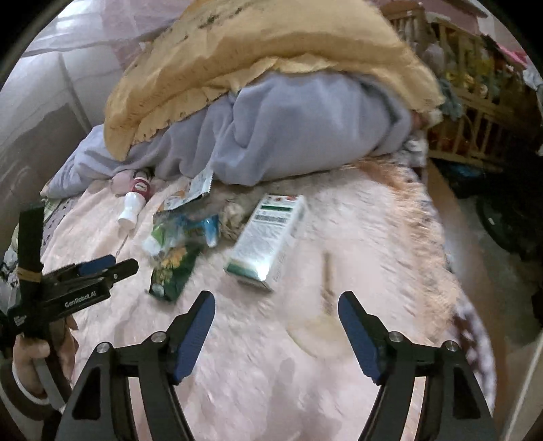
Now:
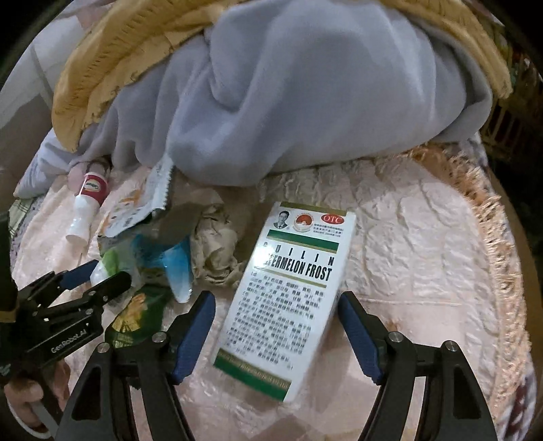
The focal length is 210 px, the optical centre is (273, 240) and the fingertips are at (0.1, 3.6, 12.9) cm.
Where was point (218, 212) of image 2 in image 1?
[235, 199]
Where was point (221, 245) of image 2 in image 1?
[236, 213]
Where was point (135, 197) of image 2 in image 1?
[181, 194]
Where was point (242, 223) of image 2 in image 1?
[247, 204]
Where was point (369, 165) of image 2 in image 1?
[326, 174]
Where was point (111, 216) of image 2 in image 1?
[166, 202]
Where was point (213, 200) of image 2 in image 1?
[233, 192]
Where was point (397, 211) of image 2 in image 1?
[333, 196]
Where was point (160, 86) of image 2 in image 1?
[201, 126]
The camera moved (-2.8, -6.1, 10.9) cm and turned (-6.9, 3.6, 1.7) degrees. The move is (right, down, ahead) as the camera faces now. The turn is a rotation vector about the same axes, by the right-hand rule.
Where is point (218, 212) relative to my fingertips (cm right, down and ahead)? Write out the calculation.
In image 1: (235, 199)
Lens distortion: small
With the camera's turn undone = (235, 199) rotated by (6.9, -3.6, -1.7) degrees = (218, 173)
Shift in y = 173 − 212 = -39 px
Pixels from centre = 173 − 240 = -67 px
Depth = (focal length × move down − pixels from centre × move ahead) ÷ shift = (210 × (-6.1) − (-67) × 10.9) ÷ (-39) = (-1281 − (-730.3)) ÷ (-39) = -550.7 ÷ (-39) = 14.1 cm
Right of the camera = (x − centre x) × depth ÷ focal length = (218 − 273) × 14.1 ÷ 210 = -3.7 cm
Down from the camera = (y − centre y) × depth ÷ focal length = (212 − 240) × 14.1 ÷ 210 = -1.9 cm
From the fingertips = (right, down, depth) − fingertips = (-3.7, -1.9, 14.1) − (0.1, 3.6, 12.9) = (-3.8, -5.5, 1.2) cm
Between the fingers? no
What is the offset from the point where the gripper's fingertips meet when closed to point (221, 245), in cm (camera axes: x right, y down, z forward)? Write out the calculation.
In image 1: (236, 213)
Lens distortion: small
With the camera's turn undone = (236, 213) rotated by (6.9, -3.6, -1.7) degrees = (220, 188)
Shift in y = 188 − 245 = -57 px
Pixels from centre = 188 − 240 = -52 px
Depth = (focal length × move down − pixels from centre × move ahead) ÷ shift = (210 × (-6.1) − (-52) × 10.9) ÷ (-57) = (-1281 − (-566.8)) ÷ (-57) = -714.2 ÷ (-57) = 12.5 cm
Right of the camera = (x − centre x) × depth ÷ focal length = (221 − 273) × 12.5 ÷ 210 = -3.1 cm
Down from the camera = (y − centre y) × depth ÷ focal length = (245 − 240) × 12.5 ÷ 210 = 0.3 cm
From the fingertips = (right, down, depth) − fingertips = (-3.1, 0.3, 12.5) − (0.1, 3.6, 12.9) = (-3.2, -3.3, -0.4) cm
Between the fingers? no
